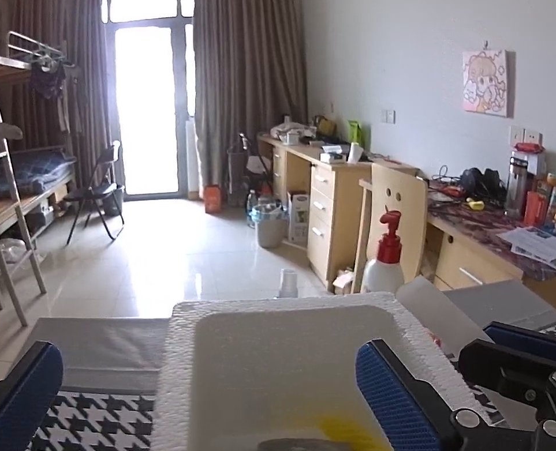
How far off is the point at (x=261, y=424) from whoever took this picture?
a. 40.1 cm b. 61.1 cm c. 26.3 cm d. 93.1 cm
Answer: c
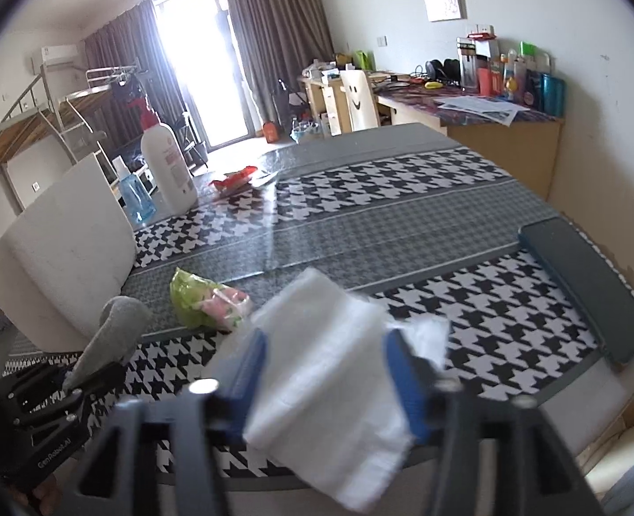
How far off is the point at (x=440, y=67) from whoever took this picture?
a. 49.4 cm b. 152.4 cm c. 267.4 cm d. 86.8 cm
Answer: d
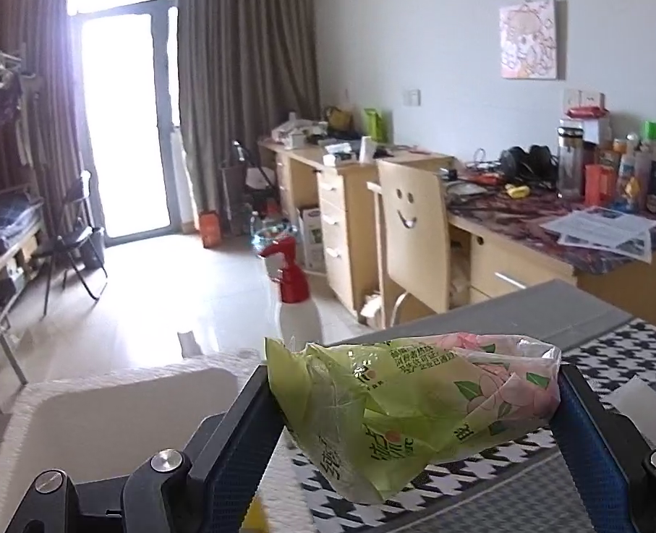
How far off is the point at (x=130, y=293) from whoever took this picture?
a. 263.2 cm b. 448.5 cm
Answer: a
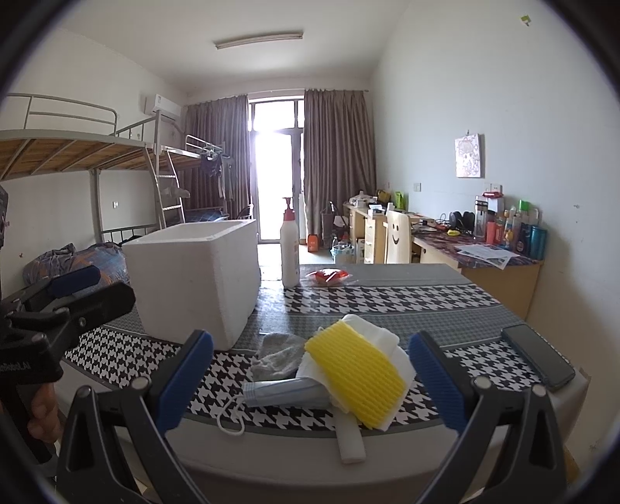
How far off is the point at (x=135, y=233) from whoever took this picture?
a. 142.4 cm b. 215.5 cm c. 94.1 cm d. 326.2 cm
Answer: b
